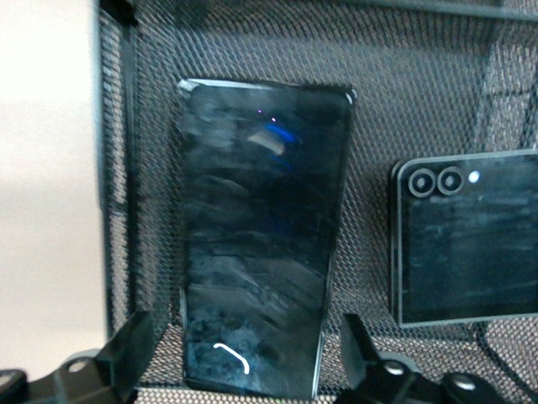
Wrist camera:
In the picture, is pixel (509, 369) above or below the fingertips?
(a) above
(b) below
b
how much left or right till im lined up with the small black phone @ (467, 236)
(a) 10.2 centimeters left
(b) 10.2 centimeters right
b
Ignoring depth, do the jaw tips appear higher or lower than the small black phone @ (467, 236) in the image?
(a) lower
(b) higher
a
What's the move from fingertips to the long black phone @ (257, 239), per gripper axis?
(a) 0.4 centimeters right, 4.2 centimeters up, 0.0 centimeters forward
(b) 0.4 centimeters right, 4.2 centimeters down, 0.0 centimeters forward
a
